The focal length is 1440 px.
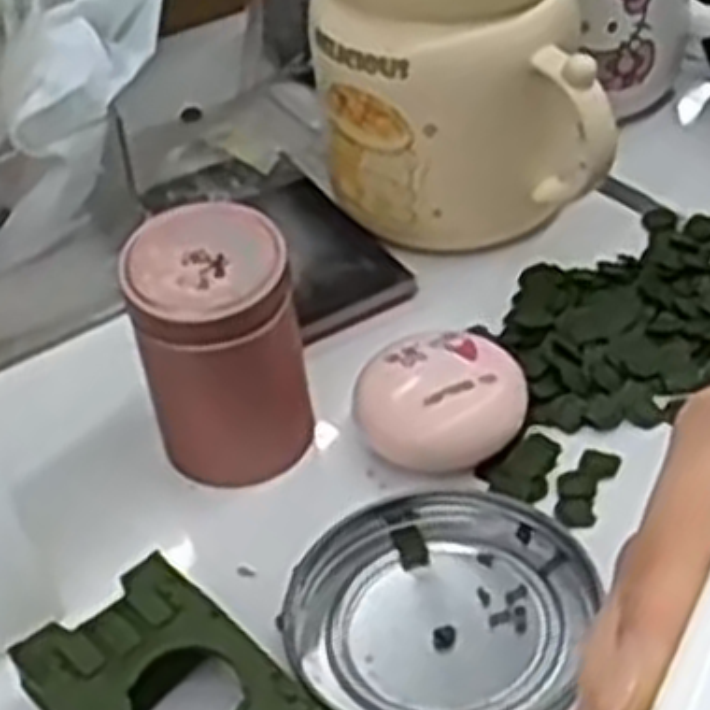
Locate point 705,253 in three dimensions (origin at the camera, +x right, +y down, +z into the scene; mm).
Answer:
(113, -33, 463)

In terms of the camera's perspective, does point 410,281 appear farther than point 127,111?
No

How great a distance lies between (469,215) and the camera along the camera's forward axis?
46.9cm

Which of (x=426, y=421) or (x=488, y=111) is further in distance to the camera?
(x=488, y=111)

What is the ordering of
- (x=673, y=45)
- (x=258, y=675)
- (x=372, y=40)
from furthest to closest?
(x=673, y=45), (x=372, y=40), (x=258, y=675)

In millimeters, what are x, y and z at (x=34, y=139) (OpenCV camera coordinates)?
(-94, -63, 433)

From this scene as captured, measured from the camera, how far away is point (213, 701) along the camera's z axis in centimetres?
34.1

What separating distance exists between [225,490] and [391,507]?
50 mm

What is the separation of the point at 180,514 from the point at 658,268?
0.17 meters

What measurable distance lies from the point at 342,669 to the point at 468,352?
4.03 inches

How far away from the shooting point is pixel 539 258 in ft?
1.55

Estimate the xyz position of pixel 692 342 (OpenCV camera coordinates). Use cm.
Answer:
(10.3, -0.4, 43.5)

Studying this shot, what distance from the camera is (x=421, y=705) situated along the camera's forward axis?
1.153ft

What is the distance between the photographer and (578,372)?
0.43 metres

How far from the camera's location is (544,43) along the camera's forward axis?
1.462ft

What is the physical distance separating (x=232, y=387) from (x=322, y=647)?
77 mm

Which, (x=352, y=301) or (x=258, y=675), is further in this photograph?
(x=352, y=301)

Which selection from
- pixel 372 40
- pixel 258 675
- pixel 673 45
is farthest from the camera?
pixel 673 45

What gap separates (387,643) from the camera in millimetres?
368

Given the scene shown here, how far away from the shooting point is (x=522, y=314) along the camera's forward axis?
17.65 inches

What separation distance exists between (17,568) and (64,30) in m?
0.16

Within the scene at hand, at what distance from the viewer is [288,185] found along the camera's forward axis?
513 millimetres

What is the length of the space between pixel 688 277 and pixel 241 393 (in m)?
0.15
